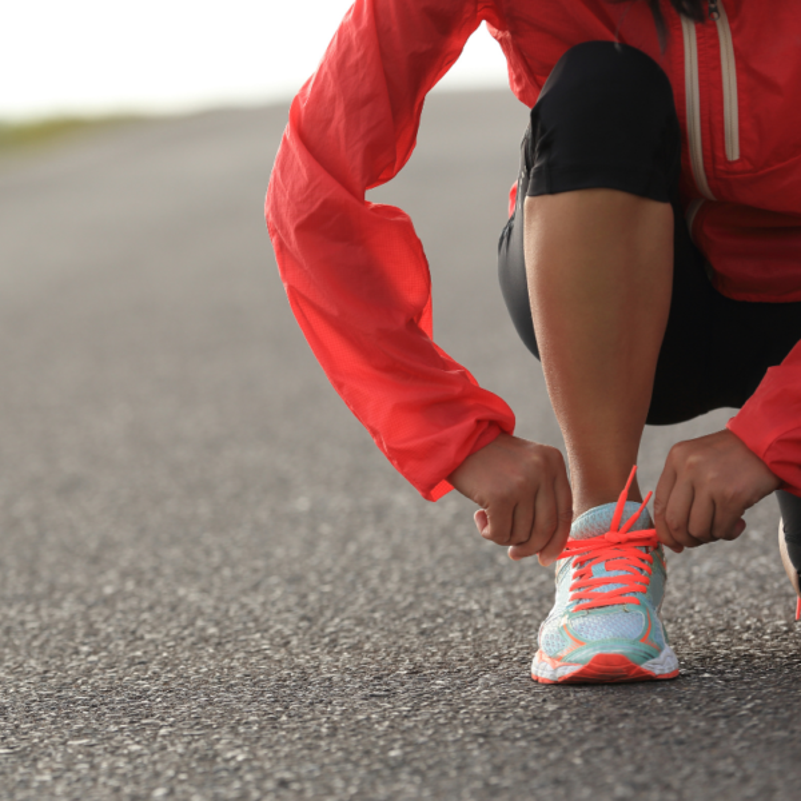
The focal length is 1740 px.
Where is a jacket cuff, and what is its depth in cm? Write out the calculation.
Position in the image: (475, 447)
Opposite edges: (429, 499), (498, 425)
Span in pixels = sqrt((498 - 429)^2 + (499 - 425)^2) = 101 px
Physical span: about 7.1 cm
Distance = focal length * physical span / span in pixels = 1740 * 7.1 / 101 = 122.3 cm
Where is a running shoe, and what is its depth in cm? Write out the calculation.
Position in the image: (606, 601)
Opposite edges: (593, 681), (636, 467)
Span in pixels = sqrt((636 - 593)^2 + (681 - 467)^2) = 218 px
Physical span: about 15.2 cm
Distance = focal length * physical span / span in pixels = 1740 * 15.2 / 218 = 121.3 cm
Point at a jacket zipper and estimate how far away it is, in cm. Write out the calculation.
Position in the image: (694, 106)
Opposite edges: (686, 18), (701, 194)
Span in pixels = sqrt((701 - 686)^2 + (194 - 18)^2) = 177 px
Physical span: about 12.2 cm
Distance = focal length * physical span / span in pixels = 1740 * 12.2 / 177 = 119.9 cm
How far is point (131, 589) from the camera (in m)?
1.614
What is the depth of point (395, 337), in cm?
120.5
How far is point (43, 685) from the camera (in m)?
1.298
